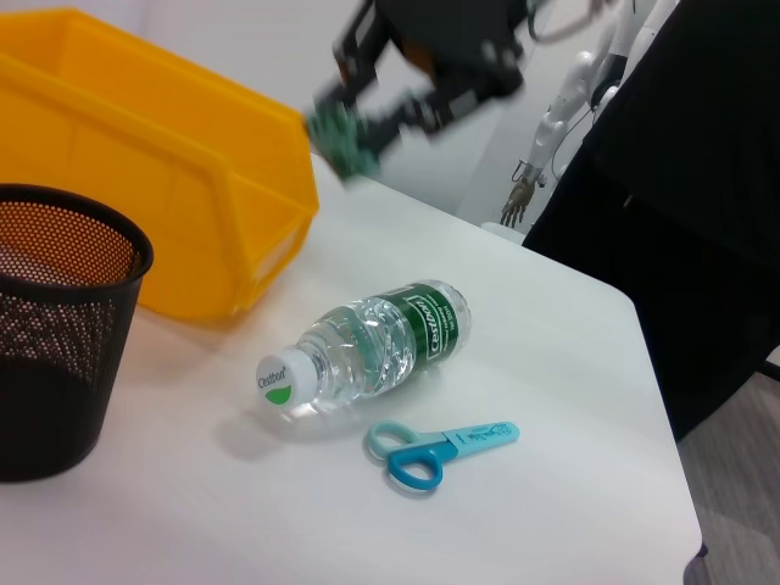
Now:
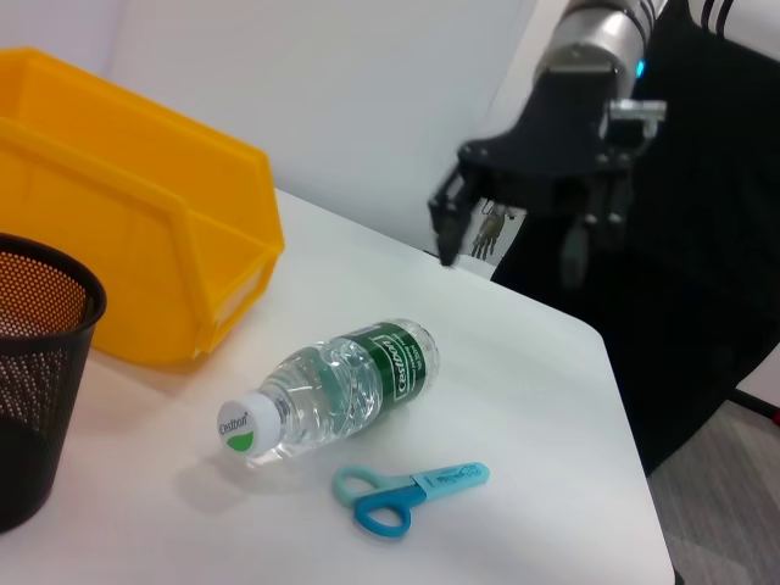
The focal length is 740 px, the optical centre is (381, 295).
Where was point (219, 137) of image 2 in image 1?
[257, 97]
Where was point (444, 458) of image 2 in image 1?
[474, 417]
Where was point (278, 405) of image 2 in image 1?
[315, 361]
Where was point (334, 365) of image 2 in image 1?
[369, 323]
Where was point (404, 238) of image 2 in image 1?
[435, 202]
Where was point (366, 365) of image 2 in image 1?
[400, 324]
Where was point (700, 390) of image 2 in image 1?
[731, 359]
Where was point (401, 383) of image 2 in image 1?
[434, 343]
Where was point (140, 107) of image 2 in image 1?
[179, 68]
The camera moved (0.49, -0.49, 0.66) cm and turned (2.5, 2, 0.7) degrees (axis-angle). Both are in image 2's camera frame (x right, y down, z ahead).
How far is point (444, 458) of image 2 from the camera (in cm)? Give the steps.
Same point in image 1: (474, 417)
Lens distortion: small
Corrected for the turn = (474, 417) rotated by (-2.5, -2, -0.7) degrees = (450, 449)
Disparity in y = 449 - 458 = -9 px, too small to triangulate
Estimated depth ≈ 49.6 cm
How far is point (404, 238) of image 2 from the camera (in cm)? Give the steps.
Same point in image 1: (435, 202)
Lens distortion: small
Corrected for the turn = (435, 202) rotated by (-2.5, -2, -0.7) degrees = (408, 234)
Disparity in x = 408 - 404 = 4 px, too small to triangulate
Estimated depth ≈ 88.2 cm
